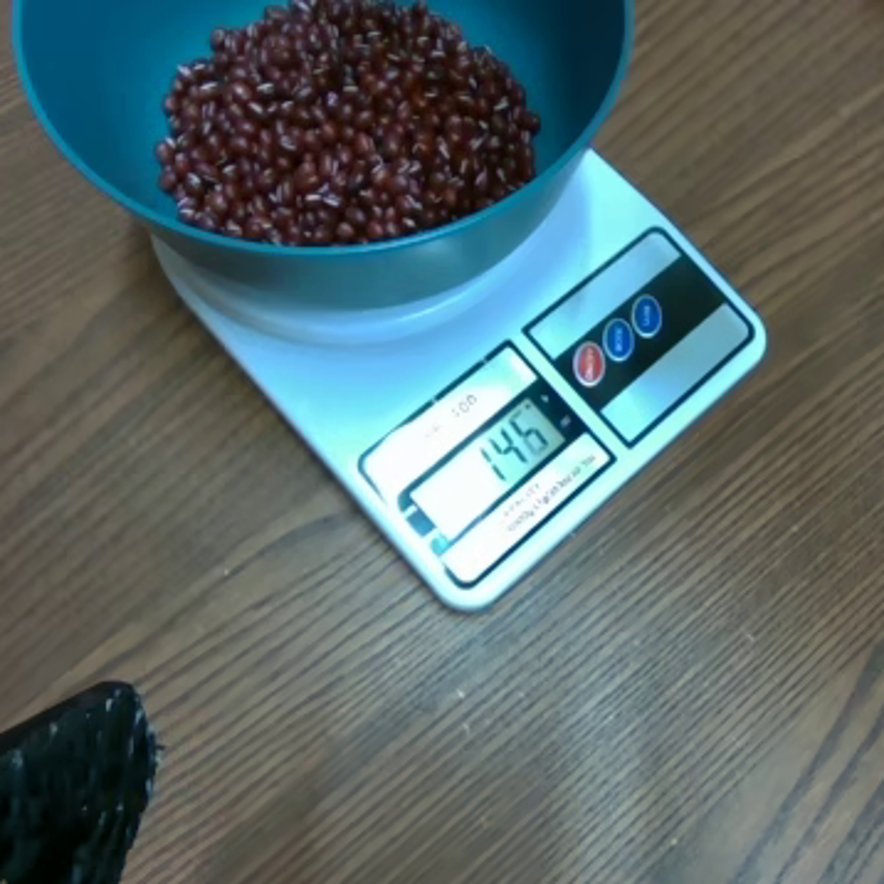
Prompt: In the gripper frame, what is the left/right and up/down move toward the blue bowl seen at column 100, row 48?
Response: 13.5 cm left / 7.5 cm up.

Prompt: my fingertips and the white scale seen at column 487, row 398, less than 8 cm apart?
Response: No.

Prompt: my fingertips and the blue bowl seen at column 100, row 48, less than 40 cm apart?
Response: Yes.

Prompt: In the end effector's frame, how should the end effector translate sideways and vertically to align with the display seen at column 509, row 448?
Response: 1.2 cm left / 4.6 cm down.

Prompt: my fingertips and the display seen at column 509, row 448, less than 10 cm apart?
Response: No.

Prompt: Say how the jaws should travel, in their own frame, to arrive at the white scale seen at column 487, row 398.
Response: 1.9 cm left / 3.2 cm down / 18.0 cm forward.

